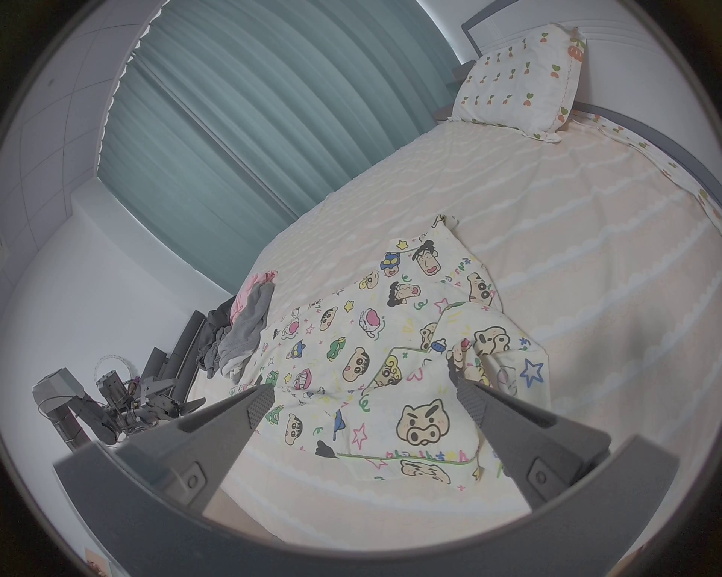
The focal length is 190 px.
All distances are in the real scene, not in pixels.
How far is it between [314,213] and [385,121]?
805mm

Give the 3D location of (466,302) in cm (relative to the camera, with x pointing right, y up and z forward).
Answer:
(12.4, -1.6, 21.1)

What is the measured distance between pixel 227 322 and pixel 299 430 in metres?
0.732

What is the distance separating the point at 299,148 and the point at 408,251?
1.373 meters

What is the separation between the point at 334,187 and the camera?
4.653 feet

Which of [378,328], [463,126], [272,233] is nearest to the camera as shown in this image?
[378,328]

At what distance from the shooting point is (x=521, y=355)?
14.9cm

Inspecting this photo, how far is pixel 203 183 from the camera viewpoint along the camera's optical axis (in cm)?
131.6

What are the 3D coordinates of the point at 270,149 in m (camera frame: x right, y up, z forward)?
(-0.677, 1.044, 1.177)

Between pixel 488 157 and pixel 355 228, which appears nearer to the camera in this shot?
pixel 488 157

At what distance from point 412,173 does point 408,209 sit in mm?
233

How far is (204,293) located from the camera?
2.135 meters

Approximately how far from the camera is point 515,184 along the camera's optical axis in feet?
0.915

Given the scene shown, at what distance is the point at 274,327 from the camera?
50.5cm

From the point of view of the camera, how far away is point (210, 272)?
210.8cm

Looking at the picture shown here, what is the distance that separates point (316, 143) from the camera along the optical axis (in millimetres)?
1165

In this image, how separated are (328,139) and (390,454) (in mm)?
1588

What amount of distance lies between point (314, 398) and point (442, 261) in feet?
0.884

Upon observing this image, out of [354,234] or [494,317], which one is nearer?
[494,317]

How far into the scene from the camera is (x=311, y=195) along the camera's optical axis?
147.0cm

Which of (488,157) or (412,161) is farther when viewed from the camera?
(412,161)

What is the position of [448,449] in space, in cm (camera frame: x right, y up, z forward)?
(7.3, -13.4, 12.6)

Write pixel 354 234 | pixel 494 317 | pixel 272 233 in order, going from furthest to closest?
pixel 272 233
pixel 354 234
pixel 494 317
